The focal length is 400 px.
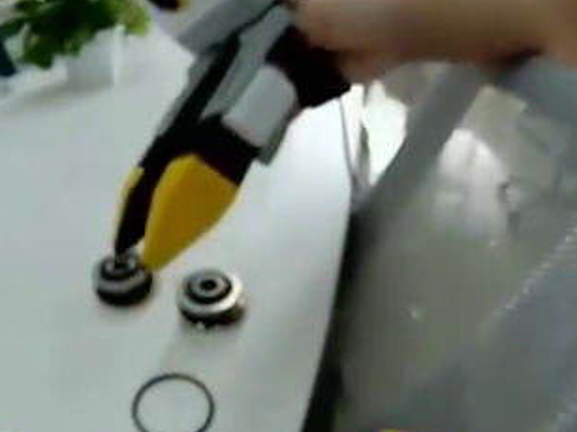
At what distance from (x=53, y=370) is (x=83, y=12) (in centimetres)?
77.3

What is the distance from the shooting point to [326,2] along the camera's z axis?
19.3 cm

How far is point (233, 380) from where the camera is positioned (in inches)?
8.15

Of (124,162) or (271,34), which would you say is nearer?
(271,34)

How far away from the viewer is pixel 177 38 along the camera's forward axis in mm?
208

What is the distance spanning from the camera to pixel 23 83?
37.81 inches

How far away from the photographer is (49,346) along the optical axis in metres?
0.210

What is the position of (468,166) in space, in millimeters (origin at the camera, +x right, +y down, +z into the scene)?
(134, -38, 271)

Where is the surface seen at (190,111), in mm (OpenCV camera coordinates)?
(-51, -58, 209)

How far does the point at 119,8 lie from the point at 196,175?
0.767 metres

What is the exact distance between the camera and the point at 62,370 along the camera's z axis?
19.6 centimetres

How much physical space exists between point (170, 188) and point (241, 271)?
0.448 feet

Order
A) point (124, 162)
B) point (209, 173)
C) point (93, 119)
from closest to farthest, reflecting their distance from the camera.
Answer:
1. point (209, 173)
2. point (124, 162)
3. point (93, 119)

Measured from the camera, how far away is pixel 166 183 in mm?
163

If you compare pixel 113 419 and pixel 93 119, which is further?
pixel 93 119

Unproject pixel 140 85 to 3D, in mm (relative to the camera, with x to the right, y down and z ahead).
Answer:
(-301, -285, 777)

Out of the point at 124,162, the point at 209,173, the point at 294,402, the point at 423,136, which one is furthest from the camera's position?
the point at 124,162

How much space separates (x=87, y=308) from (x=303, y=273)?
0.156 meters

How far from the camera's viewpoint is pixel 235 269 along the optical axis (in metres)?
0.288

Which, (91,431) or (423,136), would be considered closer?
(91,431)

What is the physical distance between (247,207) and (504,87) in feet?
0.797

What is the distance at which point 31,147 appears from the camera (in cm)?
49.8

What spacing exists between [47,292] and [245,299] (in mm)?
148
